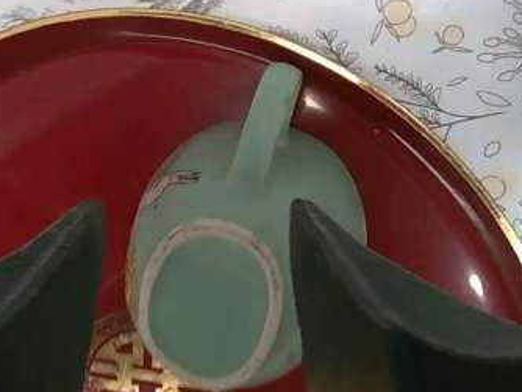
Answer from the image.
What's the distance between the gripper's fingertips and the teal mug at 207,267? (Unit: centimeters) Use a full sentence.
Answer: The gap from the gripper tips to the teal mug at 207,267 is around 2.7 cm.
